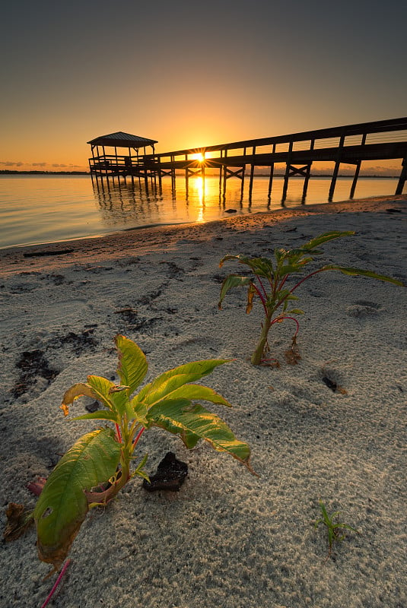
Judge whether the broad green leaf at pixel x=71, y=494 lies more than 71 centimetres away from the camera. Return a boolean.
false
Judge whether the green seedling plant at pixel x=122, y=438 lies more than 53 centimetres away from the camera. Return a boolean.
false
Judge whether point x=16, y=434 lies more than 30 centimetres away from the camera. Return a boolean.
true
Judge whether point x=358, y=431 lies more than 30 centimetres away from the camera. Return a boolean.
true
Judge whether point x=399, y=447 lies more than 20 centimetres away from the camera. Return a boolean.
true
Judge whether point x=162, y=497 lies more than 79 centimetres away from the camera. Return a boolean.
false
